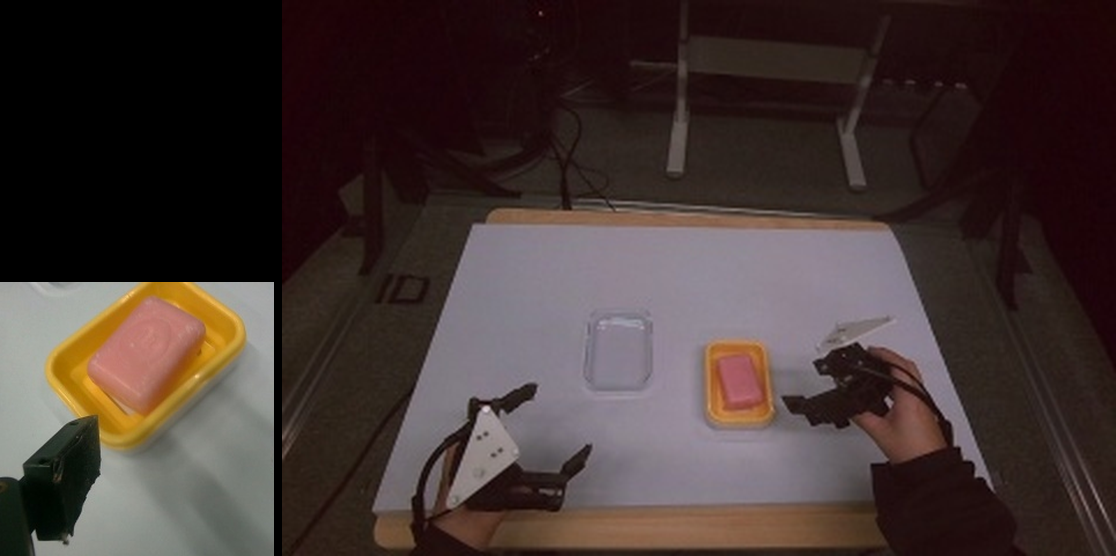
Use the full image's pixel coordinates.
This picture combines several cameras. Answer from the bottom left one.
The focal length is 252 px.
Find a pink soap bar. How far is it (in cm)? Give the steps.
Position in the image: (147, 351)
Endpoints: (110, 397), (186, 312)
Size in the image = √((186 - 110)² + (397 - 312)²) = 114 px
True size ≈ 7.8 cm
Distance = focal length × true size / size in the image = 252 × 7.8 / 114 = 17.2 cm
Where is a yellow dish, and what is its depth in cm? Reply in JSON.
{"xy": [64, 374], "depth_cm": 18.6}
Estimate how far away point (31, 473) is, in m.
0.07
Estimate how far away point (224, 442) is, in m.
0.18
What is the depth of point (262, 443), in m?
0.18
